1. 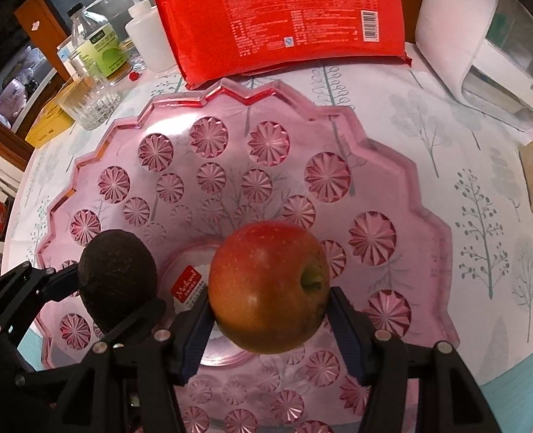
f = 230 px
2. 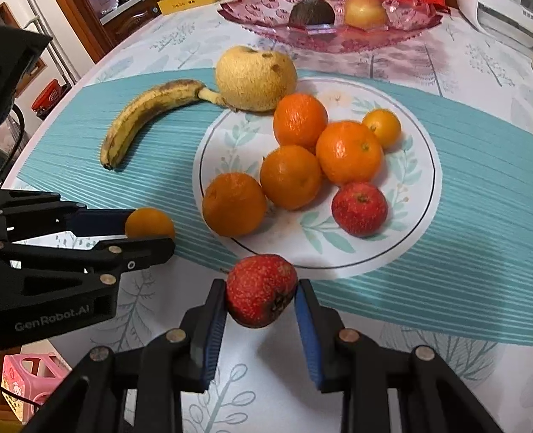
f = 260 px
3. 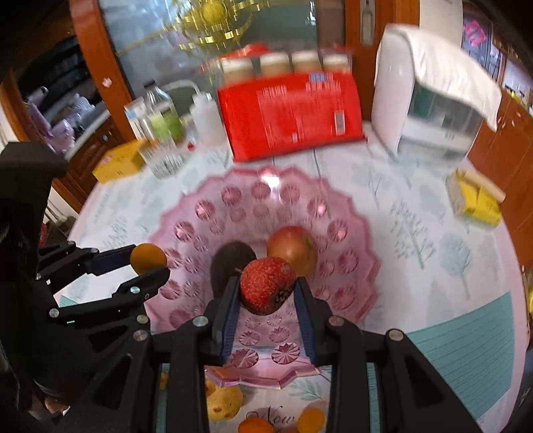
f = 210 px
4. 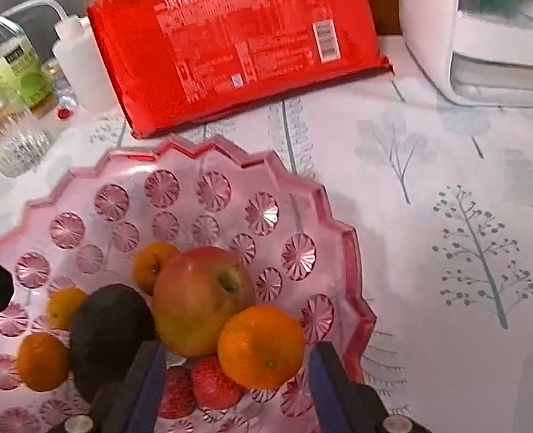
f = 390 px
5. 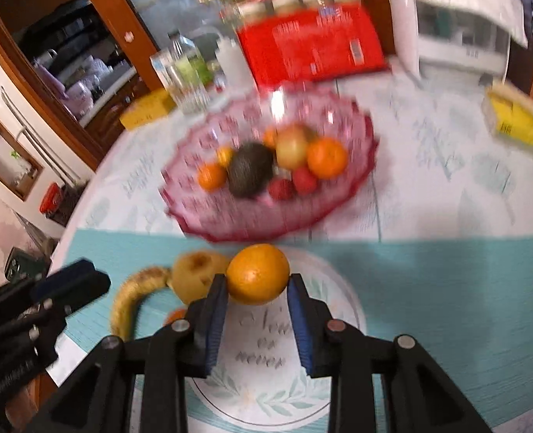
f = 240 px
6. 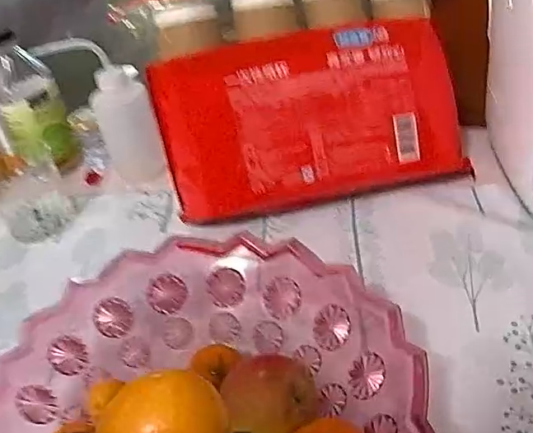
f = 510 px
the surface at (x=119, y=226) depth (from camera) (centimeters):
50
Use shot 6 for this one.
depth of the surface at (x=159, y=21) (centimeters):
41
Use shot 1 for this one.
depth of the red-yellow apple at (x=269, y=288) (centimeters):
8
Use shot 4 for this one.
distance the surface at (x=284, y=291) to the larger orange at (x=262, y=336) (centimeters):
6
